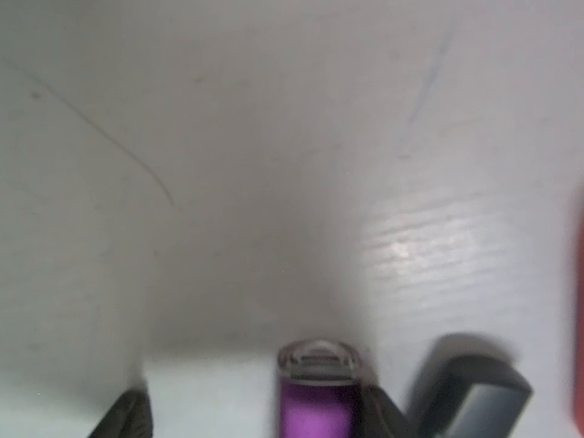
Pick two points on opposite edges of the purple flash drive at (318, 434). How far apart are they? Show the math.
True span ≈ 1.6 cm
Endpoints: (279, 433), (353, 435)
Span in pixels = sqrt((353 - 279)^2 + (435 - 433)^2) = 74 px
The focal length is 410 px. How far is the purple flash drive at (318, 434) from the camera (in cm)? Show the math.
Depth = focal length * true span / span in pixels = 410 * 1.6 / 74 = 8.9 cm
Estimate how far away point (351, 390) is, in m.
0.086
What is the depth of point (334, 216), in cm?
7.6
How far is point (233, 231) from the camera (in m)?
0.077
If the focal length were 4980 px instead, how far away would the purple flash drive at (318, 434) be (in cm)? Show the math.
Depth = focal length * true span / span in pixels = 4980 * 1.6 / 74 = 107.7 cm
